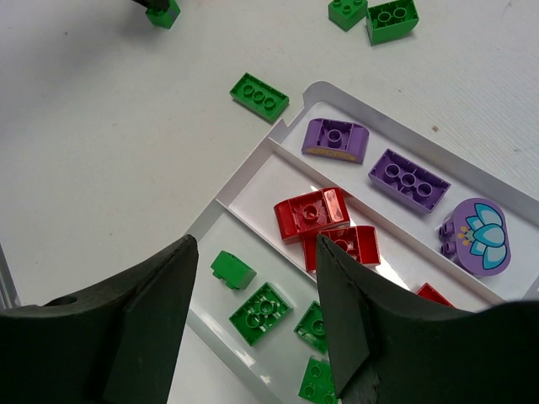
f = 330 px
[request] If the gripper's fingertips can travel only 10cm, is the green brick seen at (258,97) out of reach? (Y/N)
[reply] Y
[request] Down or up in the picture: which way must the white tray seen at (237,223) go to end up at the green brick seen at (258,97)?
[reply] up
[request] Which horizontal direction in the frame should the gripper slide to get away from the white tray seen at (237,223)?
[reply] right
